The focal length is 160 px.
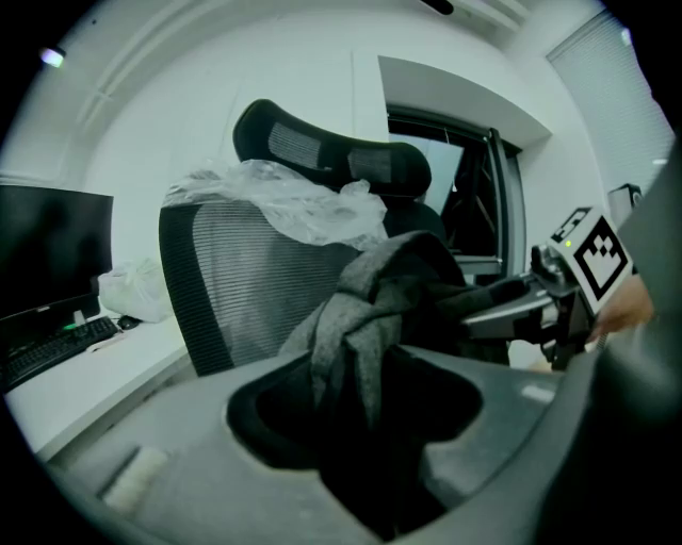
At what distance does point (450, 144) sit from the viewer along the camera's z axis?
863 mm

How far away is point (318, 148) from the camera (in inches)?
9.96

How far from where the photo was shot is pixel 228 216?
165 millimetres

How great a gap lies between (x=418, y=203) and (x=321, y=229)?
267mm

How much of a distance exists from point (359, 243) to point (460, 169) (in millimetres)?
1339

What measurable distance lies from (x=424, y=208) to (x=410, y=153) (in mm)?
131

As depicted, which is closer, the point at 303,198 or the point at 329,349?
the point at 329,349

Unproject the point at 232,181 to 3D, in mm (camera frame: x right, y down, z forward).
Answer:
(-138, -108, 155)

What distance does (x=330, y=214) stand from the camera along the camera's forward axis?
22.4cm

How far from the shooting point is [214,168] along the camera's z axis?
0.14 m

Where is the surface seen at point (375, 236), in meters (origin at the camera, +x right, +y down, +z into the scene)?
(0.044, -0.054, 0.251)

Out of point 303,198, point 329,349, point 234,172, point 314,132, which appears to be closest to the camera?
point 329,349

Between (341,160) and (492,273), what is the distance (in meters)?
1.05

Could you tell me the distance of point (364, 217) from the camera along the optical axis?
0.25m

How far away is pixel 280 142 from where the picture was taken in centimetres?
20.3

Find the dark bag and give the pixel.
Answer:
(368, 303)

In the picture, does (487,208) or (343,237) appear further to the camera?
(487,208)

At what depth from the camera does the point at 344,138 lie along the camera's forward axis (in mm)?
291
